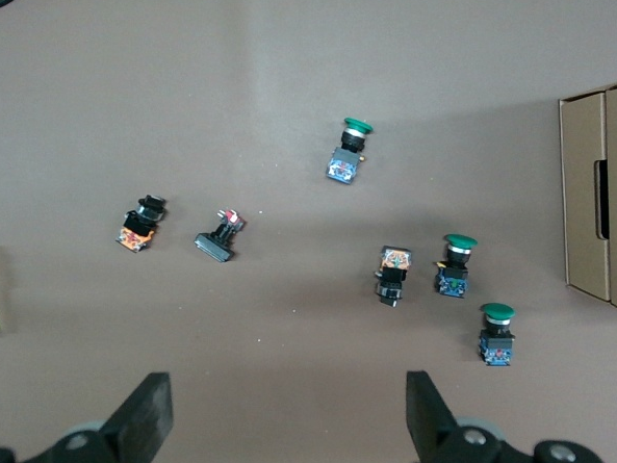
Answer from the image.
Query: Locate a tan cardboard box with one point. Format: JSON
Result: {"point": [602, 195]}
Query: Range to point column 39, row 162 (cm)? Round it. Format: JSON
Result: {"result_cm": 56}
